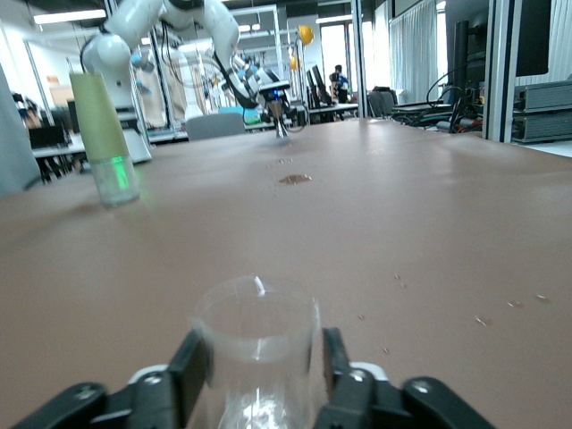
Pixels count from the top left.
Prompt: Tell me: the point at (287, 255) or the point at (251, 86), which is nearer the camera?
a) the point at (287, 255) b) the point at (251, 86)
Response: a

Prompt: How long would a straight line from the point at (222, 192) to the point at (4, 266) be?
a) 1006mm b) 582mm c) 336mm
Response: c

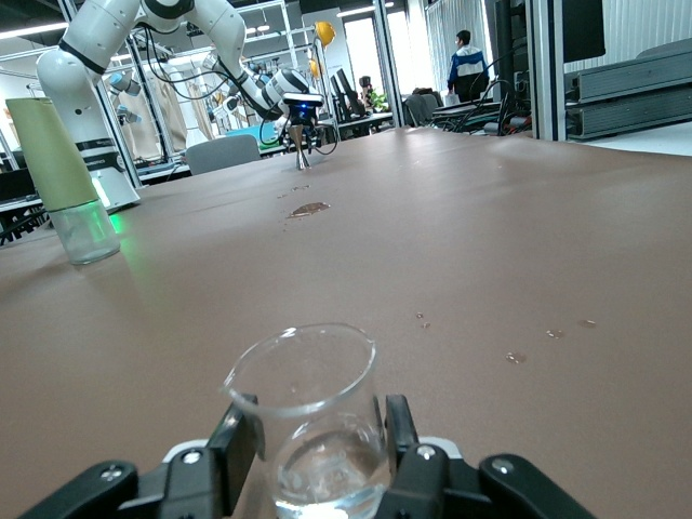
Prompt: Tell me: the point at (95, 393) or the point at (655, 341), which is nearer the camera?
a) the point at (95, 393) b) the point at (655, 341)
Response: b

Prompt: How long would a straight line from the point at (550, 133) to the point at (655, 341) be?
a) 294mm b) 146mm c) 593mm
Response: c

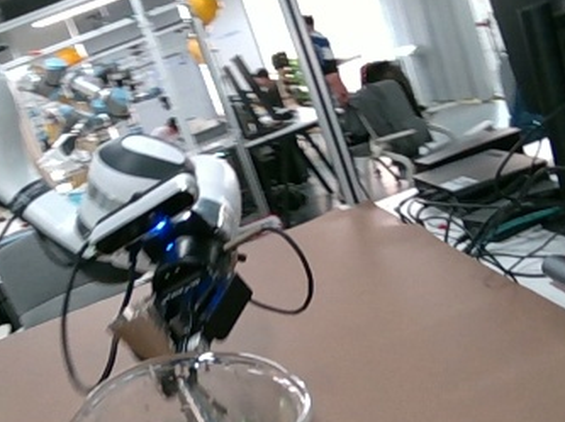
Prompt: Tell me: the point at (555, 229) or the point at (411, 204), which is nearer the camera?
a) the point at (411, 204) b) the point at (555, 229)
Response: b

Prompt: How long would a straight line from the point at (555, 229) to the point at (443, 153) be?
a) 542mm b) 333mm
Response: a

